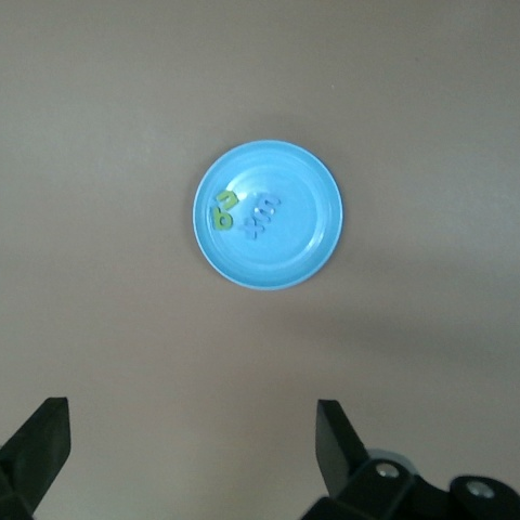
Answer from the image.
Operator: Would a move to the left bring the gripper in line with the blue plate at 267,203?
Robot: no
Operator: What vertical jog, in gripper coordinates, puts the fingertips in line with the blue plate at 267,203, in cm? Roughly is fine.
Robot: up 11 centimeters
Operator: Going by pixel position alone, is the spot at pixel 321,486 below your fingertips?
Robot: yes
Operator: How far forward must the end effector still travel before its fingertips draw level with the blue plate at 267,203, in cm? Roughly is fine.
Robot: around 43 centimeters
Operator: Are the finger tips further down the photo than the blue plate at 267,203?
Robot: yes
